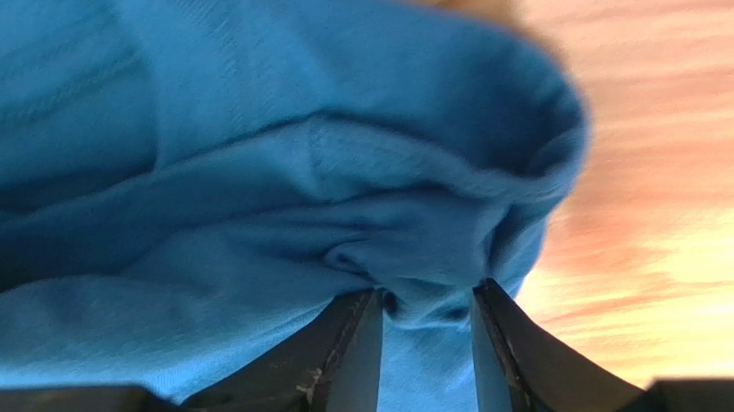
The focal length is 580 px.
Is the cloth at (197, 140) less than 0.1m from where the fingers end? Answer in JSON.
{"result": true}
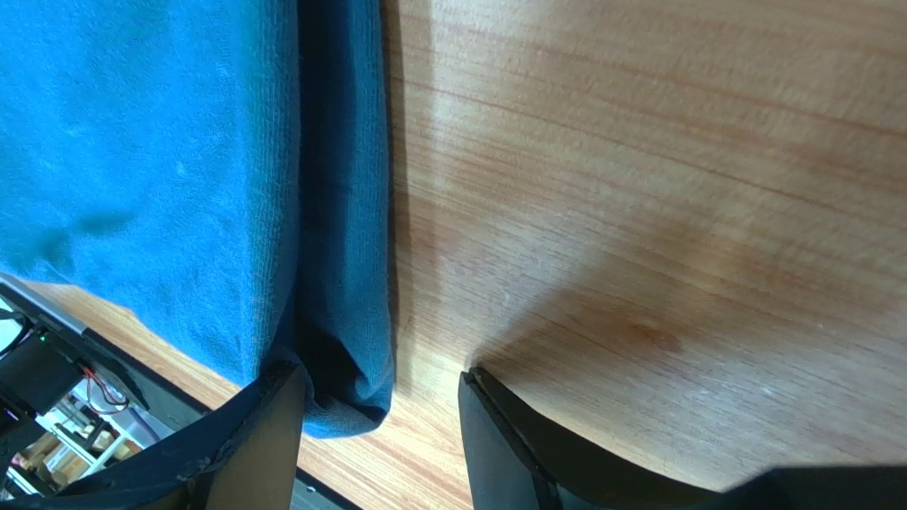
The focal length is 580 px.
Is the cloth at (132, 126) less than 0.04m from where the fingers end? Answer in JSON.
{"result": false}
